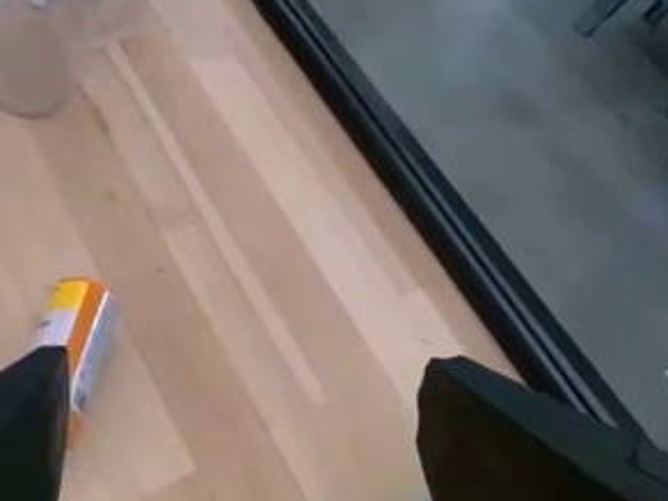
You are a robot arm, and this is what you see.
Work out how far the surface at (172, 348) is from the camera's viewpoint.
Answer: 38.8 centimeters
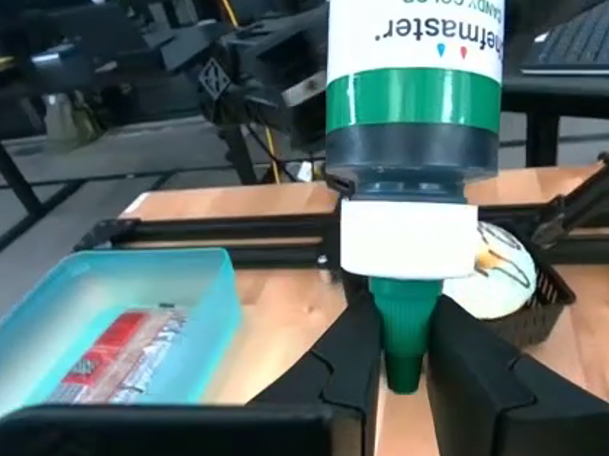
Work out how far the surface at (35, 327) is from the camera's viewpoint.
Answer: 45.6 centimeters
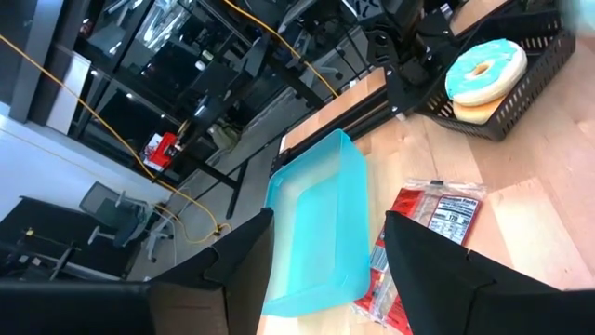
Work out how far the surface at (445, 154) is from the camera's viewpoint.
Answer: 38.9 centimeters
